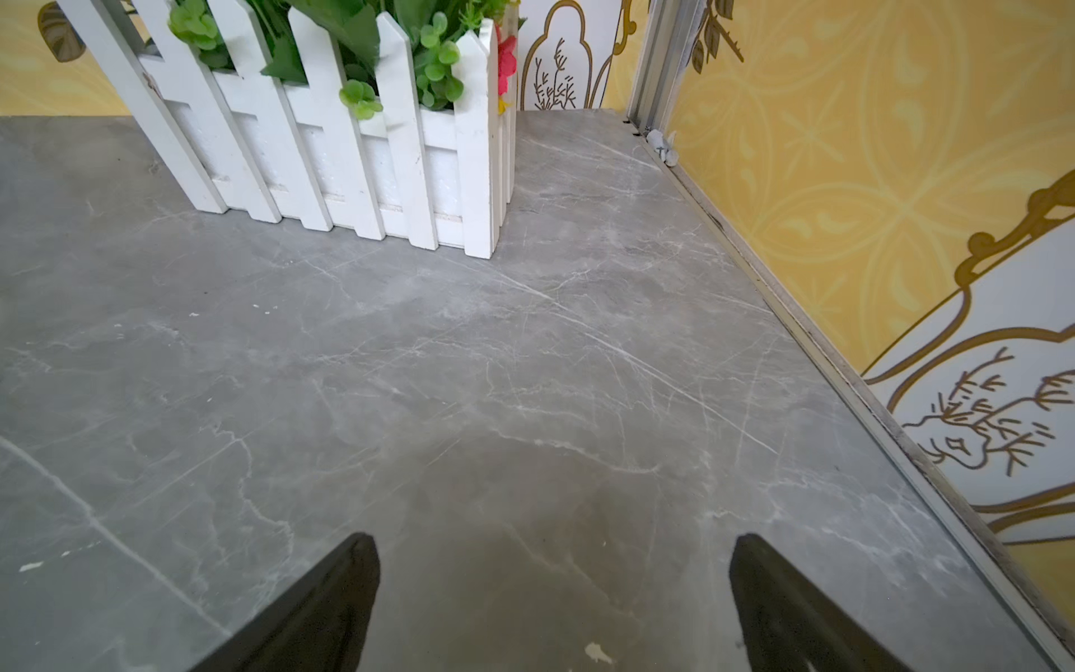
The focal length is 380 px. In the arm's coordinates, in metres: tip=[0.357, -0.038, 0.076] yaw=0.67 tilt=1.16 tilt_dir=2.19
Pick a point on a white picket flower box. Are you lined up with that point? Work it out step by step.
White picket flower box: at (361, 174)
Spot straight below the gripper: (528, 600)
Error right in the picture ≈ -0.112 m
Error up in the picture ≈ 0.195 m
Picture right, in the arm's axes = (cos(yaw), sin(yaw)) = (cos(0.67), sin(0.67)) = (0.784, 0.621)
Picture up, in the arm's axes = (-sin(yaw), cos(yaw)) = (-0.621, 0.784)
Move = error right * picture right + error up * picture up = -0.112 * (0.784, 0.621) + 0.195 * (-0.621, 0.784) = (-0.209, 0.083) m
Goal = tip + move = (0.357, -0.038) + (-0.209, 0.083) = (0.148, 0.045) m
Distance to move = sqrt((-0.209)^2 + 0.083^2) = 0.225 m
Lined up (within 0.02 m)? 0.225 >= 0.02, so no
